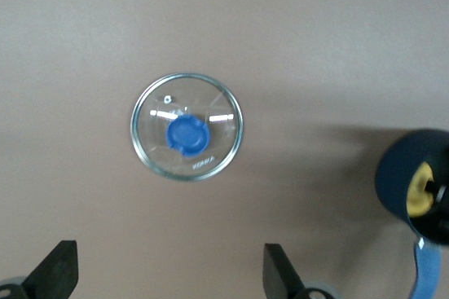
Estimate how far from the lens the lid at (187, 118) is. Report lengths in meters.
The depth is 0.444 m.
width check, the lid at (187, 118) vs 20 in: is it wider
no
